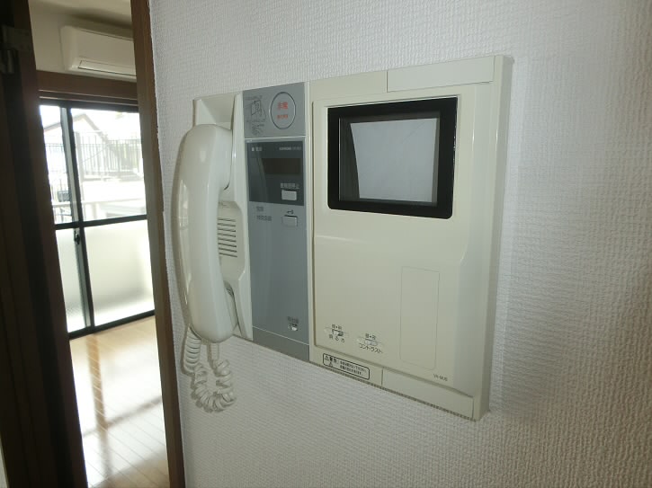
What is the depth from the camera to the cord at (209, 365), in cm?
46.7
